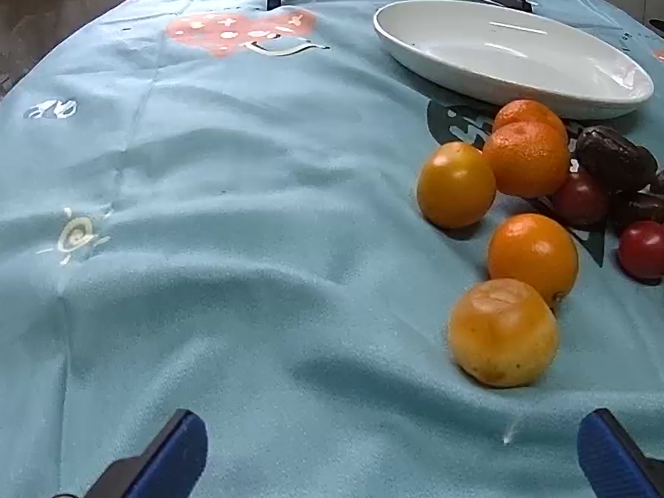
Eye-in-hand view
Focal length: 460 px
Width across the dull yellow-orange wrinkled fruit at pixel x=504, y=338, please.
1) 3.7 cm
2) 1.7 cm
3) 8.0 cm
Answer:
1
how wide the small bright orange round fruit at pixel x=454, y=190 is?
1) 3.5 cm
2) 2.0 cm
3) 6.1 cm
4) 1.2 cm
Answer:
1
